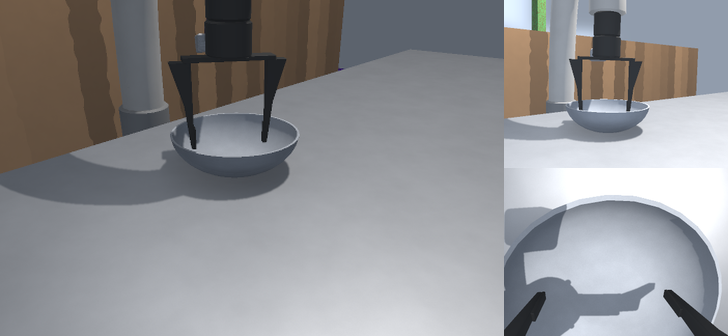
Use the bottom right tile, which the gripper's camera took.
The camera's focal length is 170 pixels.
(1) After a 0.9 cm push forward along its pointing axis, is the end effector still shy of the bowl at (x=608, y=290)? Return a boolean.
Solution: True
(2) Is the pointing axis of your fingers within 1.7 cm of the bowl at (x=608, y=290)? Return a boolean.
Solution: True
